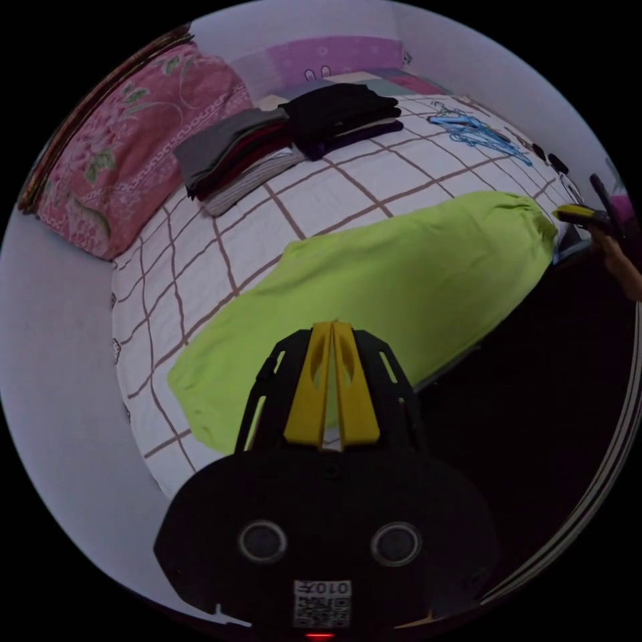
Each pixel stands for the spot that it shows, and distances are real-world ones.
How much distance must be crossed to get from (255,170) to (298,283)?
0.391 meters

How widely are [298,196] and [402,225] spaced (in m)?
0.274

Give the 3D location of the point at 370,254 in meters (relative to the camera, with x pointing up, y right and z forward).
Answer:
(0.135, 0.084, 0.324)

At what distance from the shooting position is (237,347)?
0.343 metres

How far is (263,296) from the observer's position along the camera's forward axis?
34.3cm

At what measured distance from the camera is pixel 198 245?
456 mm

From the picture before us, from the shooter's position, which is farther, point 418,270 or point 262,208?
point 262,208

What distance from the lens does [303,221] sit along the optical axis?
1.293 ft

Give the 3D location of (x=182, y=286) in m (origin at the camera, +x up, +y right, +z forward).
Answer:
(0.118, -0.410, 0.439)

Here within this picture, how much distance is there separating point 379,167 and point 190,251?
23.70 inches

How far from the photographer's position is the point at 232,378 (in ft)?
1.097

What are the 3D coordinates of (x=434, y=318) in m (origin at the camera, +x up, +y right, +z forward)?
(0.016, 0.194, 0.297)

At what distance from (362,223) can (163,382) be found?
2.149 feet

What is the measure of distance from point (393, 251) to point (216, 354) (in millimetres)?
400

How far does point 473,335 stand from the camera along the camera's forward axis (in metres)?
0.281

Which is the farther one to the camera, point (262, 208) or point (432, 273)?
point (262, 208)

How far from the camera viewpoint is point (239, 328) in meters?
0.345

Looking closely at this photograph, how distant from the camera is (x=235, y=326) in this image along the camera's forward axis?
0.345 metres

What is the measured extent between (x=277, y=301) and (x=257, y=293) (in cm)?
4.3

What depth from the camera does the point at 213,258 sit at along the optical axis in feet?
1.414

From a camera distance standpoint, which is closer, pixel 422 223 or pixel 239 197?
pixel 422 223
